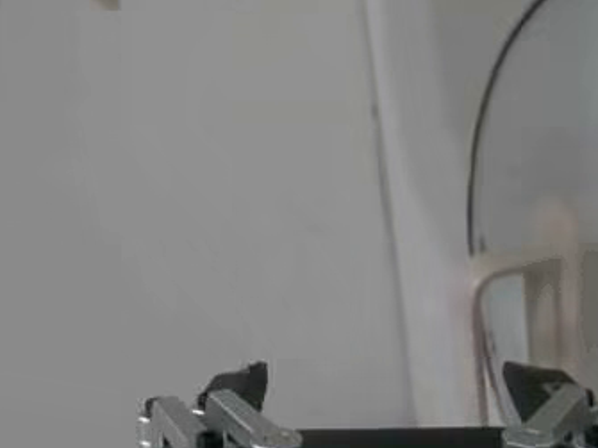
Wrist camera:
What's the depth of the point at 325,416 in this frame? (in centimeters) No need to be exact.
59 cm

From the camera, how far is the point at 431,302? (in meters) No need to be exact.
0.49 m

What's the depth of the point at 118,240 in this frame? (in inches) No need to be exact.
22 in

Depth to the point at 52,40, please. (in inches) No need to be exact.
21 in

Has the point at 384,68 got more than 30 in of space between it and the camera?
nope

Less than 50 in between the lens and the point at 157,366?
yep

